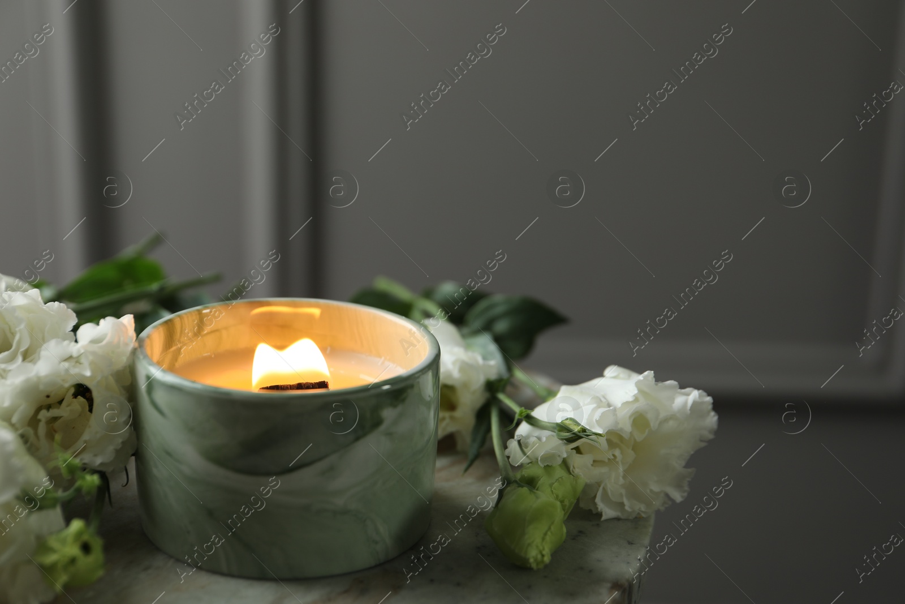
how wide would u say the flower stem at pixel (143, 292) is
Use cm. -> 0.4 cm
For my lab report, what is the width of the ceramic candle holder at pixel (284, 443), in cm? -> 9.5 cm
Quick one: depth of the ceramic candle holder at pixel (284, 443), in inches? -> 13.5 in
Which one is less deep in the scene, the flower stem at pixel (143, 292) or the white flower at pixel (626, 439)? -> the white flower
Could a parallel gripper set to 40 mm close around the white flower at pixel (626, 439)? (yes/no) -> no
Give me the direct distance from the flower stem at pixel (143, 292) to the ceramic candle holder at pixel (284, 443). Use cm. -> 18.7 cm
